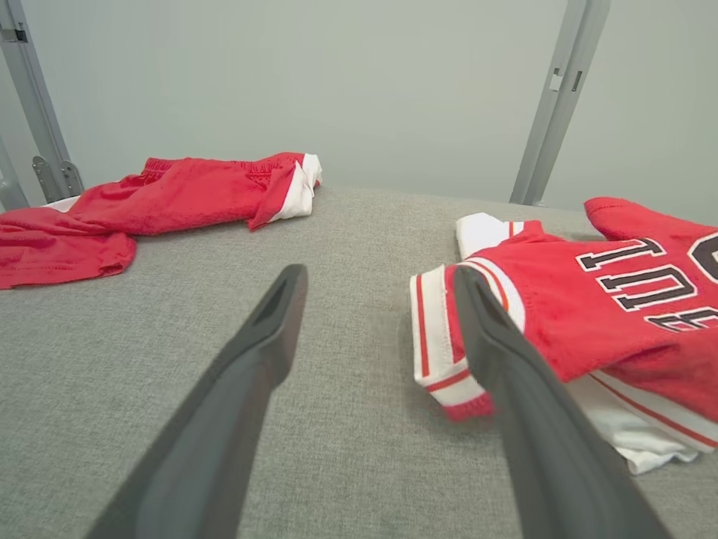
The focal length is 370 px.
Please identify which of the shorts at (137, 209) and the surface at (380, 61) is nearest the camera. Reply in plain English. The shorts at (137, 209) is nearer the lens.
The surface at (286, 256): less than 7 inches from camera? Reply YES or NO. NO
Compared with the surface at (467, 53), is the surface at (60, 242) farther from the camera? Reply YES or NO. NO
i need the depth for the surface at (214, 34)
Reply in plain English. Roughly 24.6 inches.
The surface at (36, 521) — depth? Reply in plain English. Maybe 6.2 inches.
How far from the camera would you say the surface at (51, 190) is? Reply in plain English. The surface at (51, 190) sits about 30.4 inches away.
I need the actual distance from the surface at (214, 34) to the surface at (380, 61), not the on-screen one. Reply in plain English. About 11.7 inches apart.
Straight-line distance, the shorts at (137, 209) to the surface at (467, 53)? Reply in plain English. Somewhere around 22.8 inches.
